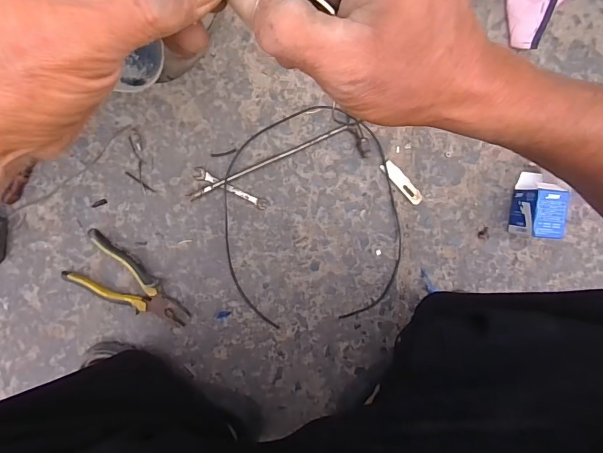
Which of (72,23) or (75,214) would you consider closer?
(72,23)

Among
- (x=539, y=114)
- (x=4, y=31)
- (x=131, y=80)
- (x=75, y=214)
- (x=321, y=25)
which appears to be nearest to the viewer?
(x=4, y=31)

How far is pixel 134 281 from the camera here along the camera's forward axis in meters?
0.620

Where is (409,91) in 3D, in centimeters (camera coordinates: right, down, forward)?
(4.6, -5.7, 17.0)

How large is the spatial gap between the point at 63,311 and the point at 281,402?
367mm

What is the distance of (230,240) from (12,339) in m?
0.369

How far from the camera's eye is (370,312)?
640 millimetres

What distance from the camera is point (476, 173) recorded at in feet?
2.066

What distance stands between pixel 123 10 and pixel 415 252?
563 mm

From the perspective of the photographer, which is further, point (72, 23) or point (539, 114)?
point (539, 114)

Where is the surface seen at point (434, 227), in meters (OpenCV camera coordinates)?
(0.211, 0.001, 0.630)

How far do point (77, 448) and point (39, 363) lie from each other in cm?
38.2

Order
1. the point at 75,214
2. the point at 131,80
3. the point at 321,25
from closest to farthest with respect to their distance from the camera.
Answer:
the point at 321,25, the point at 131,80, the point at 75,214

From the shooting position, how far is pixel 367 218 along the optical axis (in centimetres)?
62.6

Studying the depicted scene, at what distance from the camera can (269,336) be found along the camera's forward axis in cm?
63.8

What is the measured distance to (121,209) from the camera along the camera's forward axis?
2.012ft

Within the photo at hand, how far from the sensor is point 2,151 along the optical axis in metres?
0.160

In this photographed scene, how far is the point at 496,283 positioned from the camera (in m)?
0.643

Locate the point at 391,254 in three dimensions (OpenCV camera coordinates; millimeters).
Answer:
(142, 44, 631)

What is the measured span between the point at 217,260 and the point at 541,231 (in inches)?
19.15

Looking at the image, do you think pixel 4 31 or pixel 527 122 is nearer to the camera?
pixel 4 31

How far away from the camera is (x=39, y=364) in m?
0.632

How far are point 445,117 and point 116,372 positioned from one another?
520mm
